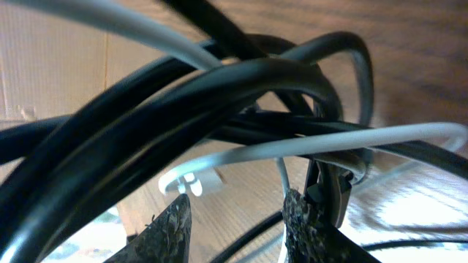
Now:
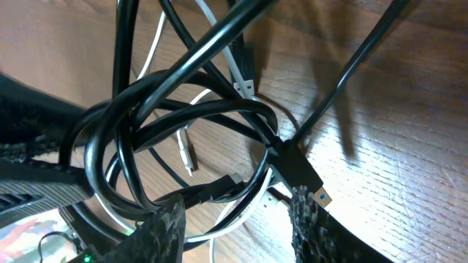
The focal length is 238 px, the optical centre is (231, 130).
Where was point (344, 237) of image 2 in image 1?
on the gripper
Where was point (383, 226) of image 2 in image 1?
out of view
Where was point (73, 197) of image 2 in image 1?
moved
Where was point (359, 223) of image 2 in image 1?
out of view
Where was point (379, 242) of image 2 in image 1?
out of view
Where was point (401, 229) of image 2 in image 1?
out of view
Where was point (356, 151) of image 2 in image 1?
out of view
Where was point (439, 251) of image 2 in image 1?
out of view
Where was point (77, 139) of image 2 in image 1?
moved
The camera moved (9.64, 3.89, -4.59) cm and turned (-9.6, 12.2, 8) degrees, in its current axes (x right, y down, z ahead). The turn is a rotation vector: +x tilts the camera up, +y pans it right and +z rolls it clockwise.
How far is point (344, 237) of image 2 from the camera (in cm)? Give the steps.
In image 1: it moves with the camera, so can't triangulate
Depth by eye ≈ 6.3 cm
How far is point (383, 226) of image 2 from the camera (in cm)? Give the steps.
In image 1: out of view, so can't triangulate
Depth by eye ≈ 12.2 cm
